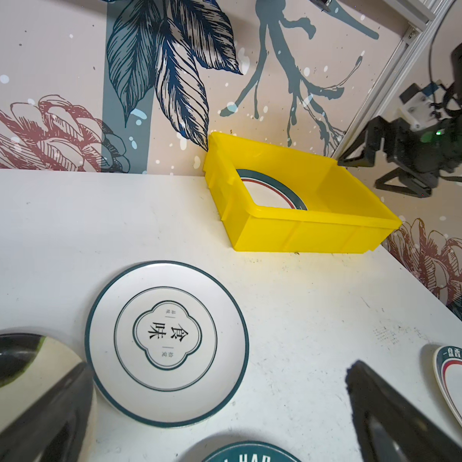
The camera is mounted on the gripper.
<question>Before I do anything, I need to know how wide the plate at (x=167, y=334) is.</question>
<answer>roughly 178 millimetres</answer>
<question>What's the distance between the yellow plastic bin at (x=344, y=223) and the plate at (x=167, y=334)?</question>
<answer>roughly 353 millimetres</answer>
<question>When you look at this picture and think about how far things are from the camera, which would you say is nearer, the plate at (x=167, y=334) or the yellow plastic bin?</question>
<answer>the plate</answer>
